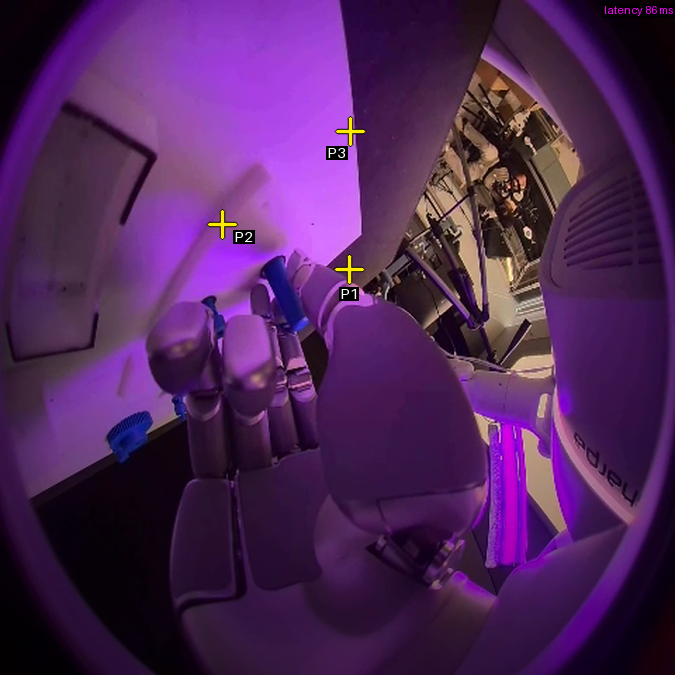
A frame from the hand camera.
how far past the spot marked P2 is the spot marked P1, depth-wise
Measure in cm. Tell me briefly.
It's 24.1 cm deeper.

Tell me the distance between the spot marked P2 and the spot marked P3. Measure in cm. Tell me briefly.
Best guess: 7.9 cm.

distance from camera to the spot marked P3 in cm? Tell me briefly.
I'd say 8.0 cm.

